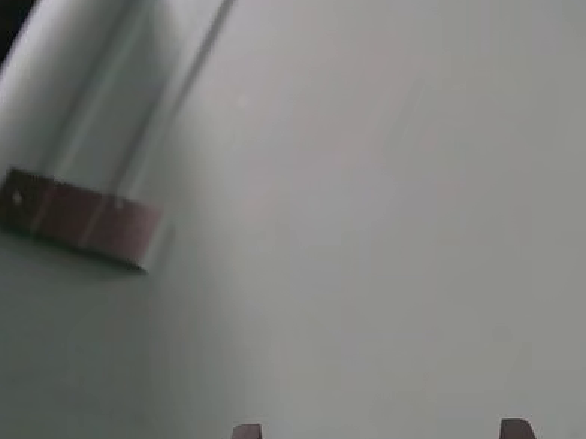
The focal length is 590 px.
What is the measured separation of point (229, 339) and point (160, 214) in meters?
0.200

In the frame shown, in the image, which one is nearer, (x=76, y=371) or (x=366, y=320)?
(x=366, y=320)

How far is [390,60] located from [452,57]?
92 mm

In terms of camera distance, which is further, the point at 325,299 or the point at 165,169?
the point at 165,169

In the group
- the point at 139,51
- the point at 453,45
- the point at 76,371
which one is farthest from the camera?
the point at 139,51

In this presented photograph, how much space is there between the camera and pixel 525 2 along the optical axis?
876 mm

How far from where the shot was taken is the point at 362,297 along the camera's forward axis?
30.41 inches

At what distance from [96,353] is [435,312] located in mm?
460

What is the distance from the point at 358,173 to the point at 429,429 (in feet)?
1.166

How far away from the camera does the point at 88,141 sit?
3.122ft

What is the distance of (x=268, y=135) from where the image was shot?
89.1 centimetres

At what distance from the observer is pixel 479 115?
2.718 feet

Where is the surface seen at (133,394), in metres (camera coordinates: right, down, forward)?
(-0.208, 0.231, 0.789)

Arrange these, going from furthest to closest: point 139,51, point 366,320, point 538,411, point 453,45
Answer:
point 139,51, point 453,45, point 366,320, point 538,411

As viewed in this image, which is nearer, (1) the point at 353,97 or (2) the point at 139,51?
(1) the point at 353,97

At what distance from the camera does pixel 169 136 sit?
36.42 inches

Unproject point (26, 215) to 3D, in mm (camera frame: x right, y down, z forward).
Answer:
(-383, -5, 879)

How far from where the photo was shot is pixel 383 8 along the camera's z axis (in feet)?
3.046

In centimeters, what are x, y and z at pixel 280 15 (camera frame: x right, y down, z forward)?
(-1.9, -33.3, 96.6)

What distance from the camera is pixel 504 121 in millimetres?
817

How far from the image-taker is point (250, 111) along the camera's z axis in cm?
91.2

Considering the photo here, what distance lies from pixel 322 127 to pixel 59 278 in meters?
0.440

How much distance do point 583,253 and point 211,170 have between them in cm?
53.1
